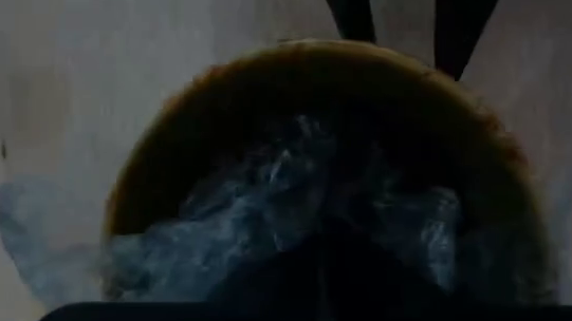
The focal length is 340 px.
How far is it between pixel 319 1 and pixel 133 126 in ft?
0.41

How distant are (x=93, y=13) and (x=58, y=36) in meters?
0.03

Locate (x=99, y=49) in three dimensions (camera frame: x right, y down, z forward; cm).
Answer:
(-10.8, -6.5, 19.9)

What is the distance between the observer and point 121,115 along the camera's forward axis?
0.20 metres

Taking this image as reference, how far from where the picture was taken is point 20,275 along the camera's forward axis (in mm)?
211

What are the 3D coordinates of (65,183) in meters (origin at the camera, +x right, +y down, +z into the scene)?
(-0.134, 0.014, 0.205)

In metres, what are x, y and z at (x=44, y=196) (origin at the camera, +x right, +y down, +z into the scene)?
(-0.147, 0.022, 0.207)

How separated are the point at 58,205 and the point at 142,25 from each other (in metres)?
0.12

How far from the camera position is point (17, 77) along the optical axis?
0.21 metres

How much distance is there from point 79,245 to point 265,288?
0.629 ft

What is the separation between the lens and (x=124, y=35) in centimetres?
19.7

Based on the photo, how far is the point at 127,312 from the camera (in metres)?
0.03

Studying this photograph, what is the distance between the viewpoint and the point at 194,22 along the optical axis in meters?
0.19

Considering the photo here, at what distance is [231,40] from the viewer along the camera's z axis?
189 mm

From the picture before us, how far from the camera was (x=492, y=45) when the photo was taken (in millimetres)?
173

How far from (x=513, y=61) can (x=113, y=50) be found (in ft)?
0.71

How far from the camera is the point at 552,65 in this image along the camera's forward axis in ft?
0.56

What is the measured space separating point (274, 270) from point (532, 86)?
17.4cm
